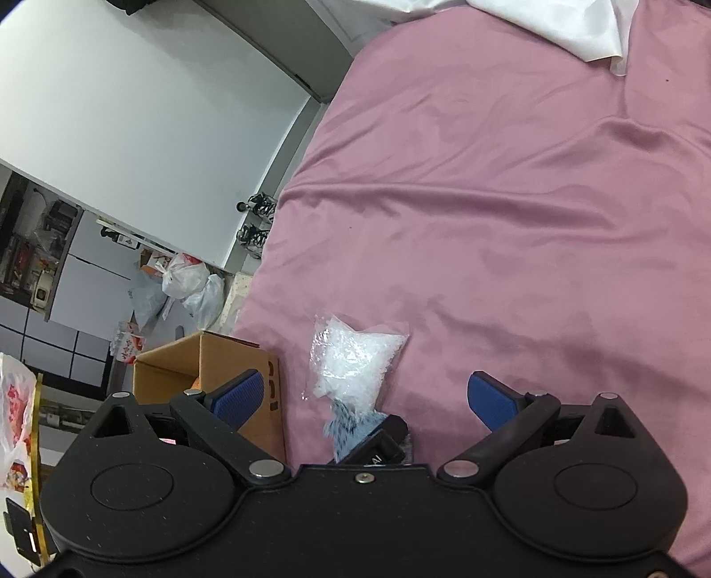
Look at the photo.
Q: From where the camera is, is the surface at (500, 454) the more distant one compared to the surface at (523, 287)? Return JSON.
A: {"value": false}
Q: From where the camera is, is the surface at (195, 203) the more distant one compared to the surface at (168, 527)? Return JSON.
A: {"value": true}
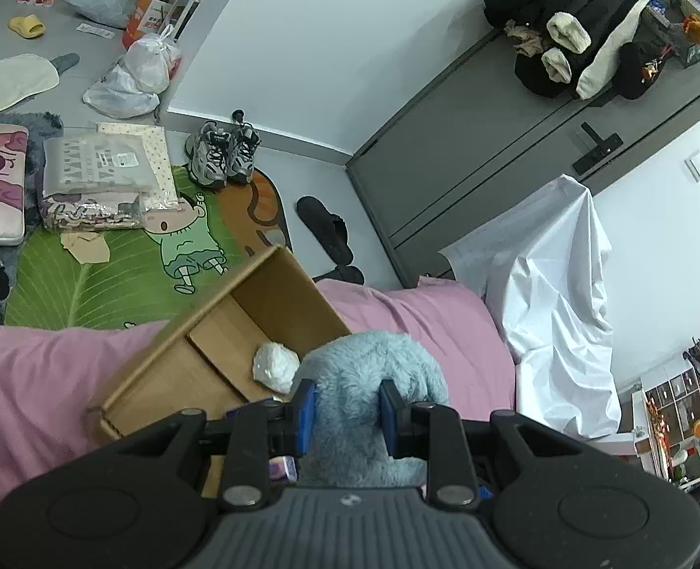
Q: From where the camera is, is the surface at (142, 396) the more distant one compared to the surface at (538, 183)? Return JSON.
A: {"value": false}
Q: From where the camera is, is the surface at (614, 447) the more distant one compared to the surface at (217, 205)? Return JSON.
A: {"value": false}
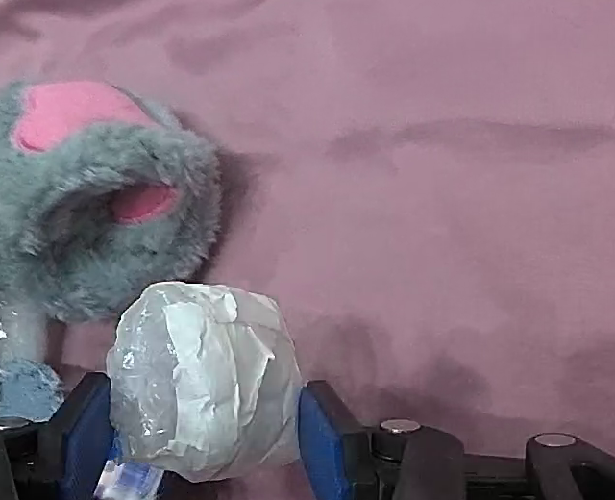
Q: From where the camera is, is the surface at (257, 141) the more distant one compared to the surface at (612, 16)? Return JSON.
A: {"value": true}
